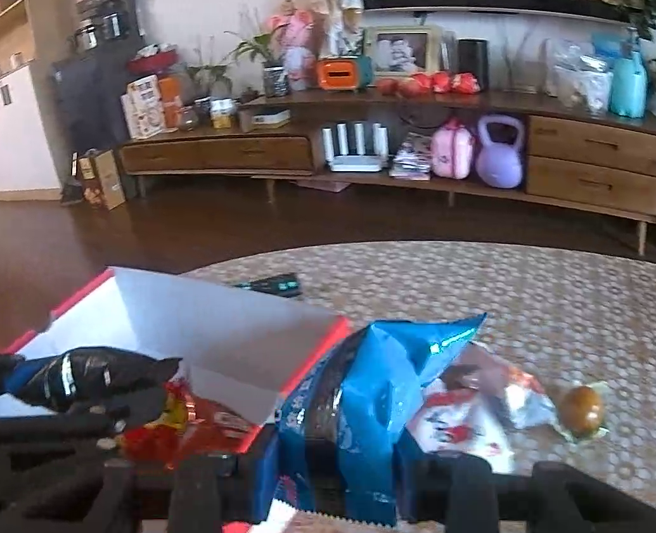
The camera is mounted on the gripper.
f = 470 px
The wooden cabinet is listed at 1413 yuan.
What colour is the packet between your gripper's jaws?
The packet is blue.

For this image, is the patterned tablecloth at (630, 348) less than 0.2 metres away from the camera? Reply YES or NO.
NO

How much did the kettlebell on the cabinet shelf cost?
I can't tell its price from the photo.

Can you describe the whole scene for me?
A gripper is holding a shiny packet above a round, patterned table, with an open box and other wrapped items nearby. Behind it is a room with a dark floor and a long wooden cabinet crowded with plants, a framed picture and household items.

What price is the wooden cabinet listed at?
1413 yuan.

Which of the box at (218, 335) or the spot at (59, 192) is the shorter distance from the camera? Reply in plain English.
Looking at the box at (218, 335) and the spot at (59, 192), the camera sits closer to the box at (218, 335).

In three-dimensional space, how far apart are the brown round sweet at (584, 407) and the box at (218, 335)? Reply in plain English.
distance from the brown round sweet at (584, 407) to the box at (218, 335) is roughly 0.327 metres

